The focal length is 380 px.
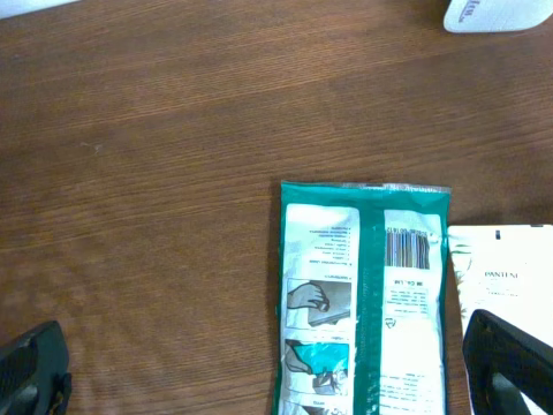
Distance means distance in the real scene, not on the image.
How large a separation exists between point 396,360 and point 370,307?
44mm

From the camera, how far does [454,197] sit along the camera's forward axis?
332mm

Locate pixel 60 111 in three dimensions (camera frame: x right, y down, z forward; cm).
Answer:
(-21.8, -9.7, 36.4)

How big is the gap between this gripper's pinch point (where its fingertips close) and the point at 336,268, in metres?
0.22

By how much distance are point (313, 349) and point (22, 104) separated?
1.213 ft

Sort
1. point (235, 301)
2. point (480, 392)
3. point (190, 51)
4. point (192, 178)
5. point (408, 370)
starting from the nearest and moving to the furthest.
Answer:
point (480, 392), point (408, 370), point (235, 301), point (192, 178), point (190, 51)

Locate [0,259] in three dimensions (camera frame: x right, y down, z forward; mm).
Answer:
(-261, 50, 337)

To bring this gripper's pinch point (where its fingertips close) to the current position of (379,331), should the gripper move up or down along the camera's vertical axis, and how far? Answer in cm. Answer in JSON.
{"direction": "down", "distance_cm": 6.3}

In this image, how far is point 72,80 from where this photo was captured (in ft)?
1.22

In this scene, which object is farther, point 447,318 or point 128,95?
point 128,95

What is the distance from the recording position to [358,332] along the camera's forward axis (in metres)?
0.30

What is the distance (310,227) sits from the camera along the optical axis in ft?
1.03

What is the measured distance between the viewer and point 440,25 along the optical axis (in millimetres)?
364

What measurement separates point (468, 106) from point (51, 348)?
0.37m

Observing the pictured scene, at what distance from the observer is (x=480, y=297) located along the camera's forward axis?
28.9cm

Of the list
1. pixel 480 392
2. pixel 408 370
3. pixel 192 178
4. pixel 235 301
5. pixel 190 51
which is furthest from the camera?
pixel 190 51

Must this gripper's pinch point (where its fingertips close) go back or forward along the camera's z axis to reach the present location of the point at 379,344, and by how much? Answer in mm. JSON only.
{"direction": "forward", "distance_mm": 201}

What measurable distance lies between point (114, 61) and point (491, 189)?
37.8cm

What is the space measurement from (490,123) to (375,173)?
0.11 metres

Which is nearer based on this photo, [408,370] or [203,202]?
[408,370]

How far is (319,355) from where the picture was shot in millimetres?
294

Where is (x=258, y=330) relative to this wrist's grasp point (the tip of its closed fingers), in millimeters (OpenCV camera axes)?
(-9, 70, 222)

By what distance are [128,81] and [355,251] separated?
27.4 centimetres

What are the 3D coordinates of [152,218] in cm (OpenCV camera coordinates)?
(-11.4, 1.0, 33.9)

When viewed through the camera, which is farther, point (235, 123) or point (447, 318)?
point (235, 123)

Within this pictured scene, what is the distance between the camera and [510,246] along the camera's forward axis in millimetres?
296

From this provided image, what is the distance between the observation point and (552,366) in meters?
0.07
